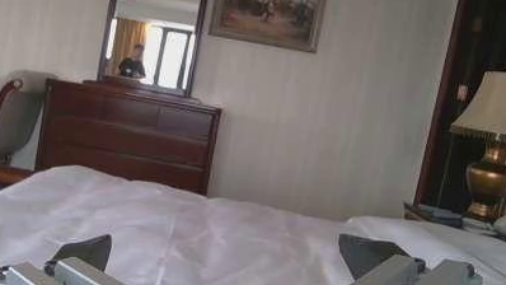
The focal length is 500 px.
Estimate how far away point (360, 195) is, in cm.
368.2
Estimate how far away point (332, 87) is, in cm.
363.2
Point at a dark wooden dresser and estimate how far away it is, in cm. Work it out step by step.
Position in the image: (127, 132)
Endpoints: (44, 121), (212, 147)
Size in pixels = √((212 − 44)² + (147 − 121)²) = 170 px
Real size ≈ 110.1 cm
Distance = focal length × real size / size in pixels = 500 × 110.1 / 170 = 323.8 cm
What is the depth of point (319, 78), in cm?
363.0
